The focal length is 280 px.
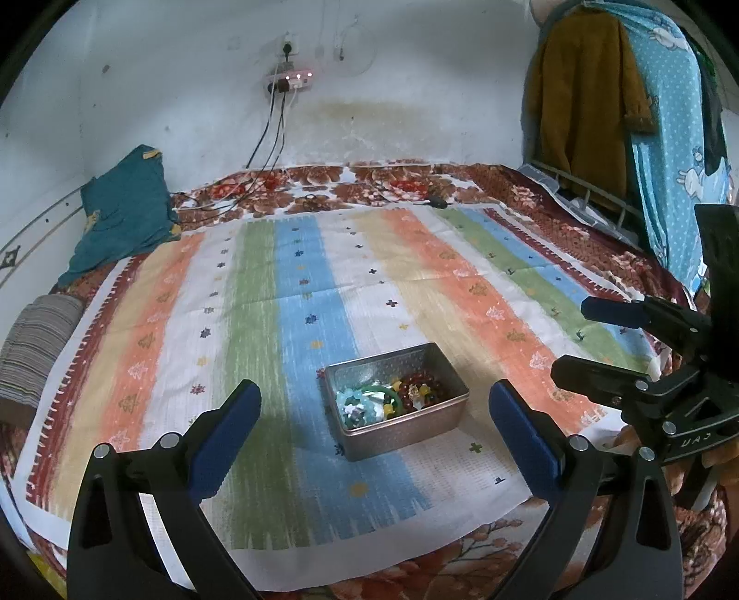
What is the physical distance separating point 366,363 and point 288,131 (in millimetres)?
990

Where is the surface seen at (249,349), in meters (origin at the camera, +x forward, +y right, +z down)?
(0.399, -0.190, 0.068)

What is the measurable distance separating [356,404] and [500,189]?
44.00 inches

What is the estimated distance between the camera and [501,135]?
3.675 ft

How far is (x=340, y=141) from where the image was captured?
994mm

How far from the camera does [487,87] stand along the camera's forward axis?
0.95 meters

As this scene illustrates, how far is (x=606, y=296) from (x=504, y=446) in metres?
0.55

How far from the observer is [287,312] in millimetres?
473

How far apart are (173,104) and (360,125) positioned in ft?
2.55

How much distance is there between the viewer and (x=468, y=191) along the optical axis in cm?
103.1

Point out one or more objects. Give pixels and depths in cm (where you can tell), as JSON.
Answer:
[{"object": "striped cloth", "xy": [300, 296], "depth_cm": 51.3}, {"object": "dark red bead bracelet", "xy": [419, 381]}, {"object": "green bangle", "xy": [387, 396]}, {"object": "small metal tin", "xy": [418, 423], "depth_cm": 27.2}, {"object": "striped pillow", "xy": [33, 342]}, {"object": "pale blue bead bracelet", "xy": [354, 406]}]

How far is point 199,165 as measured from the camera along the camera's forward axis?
866 millimetres

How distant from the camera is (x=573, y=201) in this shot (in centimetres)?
101.2

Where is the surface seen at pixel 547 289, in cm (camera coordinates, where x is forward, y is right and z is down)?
(57.6, 40.3, -3.5)

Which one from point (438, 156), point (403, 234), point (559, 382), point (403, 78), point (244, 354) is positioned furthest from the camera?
point (438, 156)

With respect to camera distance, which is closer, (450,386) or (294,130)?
(450,386)

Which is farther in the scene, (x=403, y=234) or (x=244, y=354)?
(x=403, y=234)

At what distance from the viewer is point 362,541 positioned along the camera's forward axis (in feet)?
0.63
